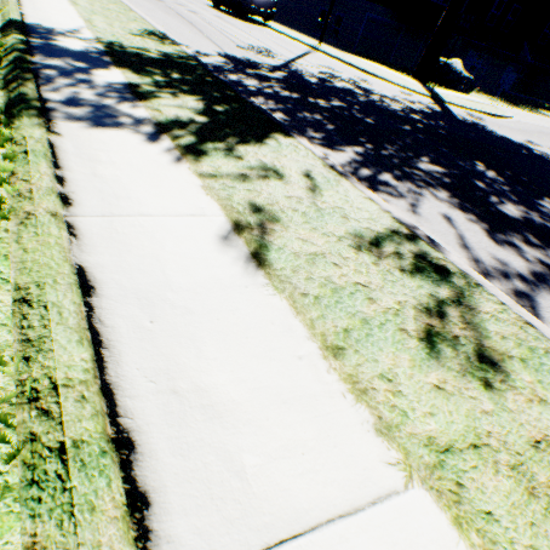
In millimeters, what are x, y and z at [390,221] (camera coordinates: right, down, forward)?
(1142, -529, 4066)

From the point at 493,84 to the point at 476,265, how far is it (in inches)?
1486

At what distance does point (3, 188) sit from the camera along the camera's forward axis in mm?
2700

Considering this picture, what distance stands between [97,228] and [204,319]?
40.5 inches

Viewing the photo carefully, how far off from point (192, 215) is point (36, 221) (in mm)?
1081

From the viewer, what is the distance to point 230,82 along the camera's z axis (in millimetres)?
7904

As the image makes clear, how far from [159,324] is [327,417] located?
965 millimetres

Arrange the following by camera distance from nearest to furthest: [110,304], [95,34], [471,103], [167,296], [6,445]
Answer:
[6,445]
[110,304]
[167,296]
[95,34]
[471,103]

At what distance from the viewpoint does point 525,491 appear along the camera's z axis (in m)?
1.84

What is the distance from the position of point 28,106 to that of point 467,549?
4792mm

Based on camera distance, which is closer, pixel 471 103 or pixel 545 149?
pixel 545 149

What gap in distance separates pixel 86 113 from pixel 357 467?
4.24 metres

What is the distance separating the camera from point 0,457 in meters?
1.25

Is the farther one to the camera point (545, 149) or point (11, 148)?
point (545, 149)

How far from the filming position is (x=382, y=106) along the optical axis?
10593mm

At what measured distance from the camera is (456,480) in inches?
69.6

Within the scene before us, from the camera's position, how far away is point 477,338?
9.11 feet

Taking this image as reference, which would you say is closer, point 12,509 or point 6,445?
point 12,509

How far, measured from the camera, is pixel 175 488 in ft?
4.42

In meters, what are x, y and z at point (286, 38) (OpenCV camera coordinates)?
(0.45, -11.62, 20.02)

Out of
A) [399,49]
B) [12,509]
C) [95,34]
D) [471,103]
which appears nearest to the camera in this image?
[12,509]

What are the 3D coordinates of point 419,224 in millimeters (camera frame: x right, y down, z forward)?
(1598, -548, 4559)

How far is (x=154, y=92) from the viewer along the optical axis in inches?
213
